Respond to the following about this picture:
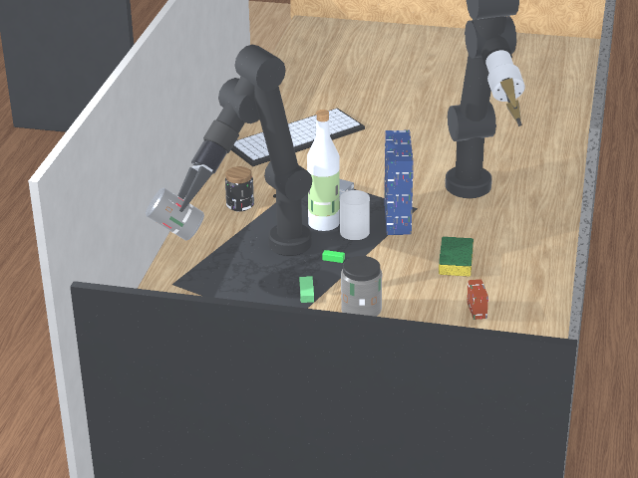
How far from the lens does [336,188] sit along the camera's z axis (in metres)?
3.412

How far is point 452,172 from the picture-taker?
3.619m

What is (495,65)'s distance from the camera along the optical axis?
3.255 meters

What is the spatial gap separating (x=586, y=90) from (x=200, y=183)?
1.439 m

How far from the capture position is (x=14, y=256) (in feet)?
15.051

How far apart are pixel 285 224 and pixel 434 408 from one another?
69.8 centimetres

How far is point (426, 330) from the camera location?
273.7 cm

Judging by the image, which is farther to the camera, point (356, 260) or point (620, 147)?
point (620, 147)

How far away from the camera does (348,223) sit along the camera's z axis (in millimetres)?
3399

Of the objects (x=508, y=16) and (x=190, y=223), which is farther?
(x=508, y=16)

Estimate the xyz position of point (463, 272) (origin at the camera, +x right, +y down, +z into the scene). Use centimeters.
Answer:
(32.9, 7.6, 327.9)

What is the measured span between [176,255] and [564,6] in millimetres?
1627

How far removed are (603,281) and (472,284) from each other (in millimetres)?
1388

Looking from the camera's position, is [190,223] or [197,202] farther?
[197,202]

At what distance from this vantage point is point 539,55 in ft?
14.035

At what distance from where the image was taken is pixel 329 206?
3.424 meters

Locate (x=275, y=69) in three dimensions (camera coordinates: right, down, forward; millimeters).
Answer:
(-93, -366, 3086)
